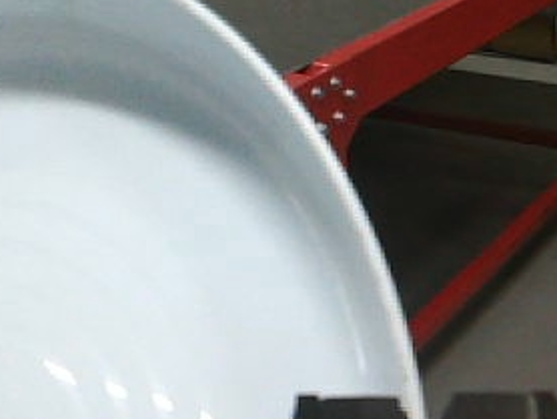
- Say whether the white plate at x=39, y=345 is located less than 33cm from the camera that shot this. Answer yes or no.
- Yes
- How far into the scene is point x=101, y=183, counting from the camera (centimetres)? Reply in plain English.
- Its depth is about 17.9cm.
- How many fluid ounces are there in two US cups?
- Two US cups hold 16 US fluid ounces.
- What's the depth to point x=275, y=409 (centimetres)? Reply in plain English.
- 15.8cm or so.
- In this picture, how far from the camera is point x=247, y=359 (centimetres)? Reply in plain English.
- Point x=247, y=359 sits about 16.2cm away.
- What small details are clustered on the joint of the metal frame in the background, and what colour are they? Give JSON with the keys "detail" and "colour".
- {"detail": "round bolt or rivet heads", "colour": "silver"}
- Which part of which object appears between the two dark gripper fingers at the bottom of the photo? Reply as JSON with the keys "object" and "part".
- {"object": "white dish", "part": "rim"}
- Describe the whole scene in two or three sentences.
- A large, glossy white round dish fills the left side of the view, with light reflecting off its surface. Behind it on the right is a red metal frame with silver fasteners, set against a dim grey and dark background. Two dark gripper fingertips show along the bottom edge.
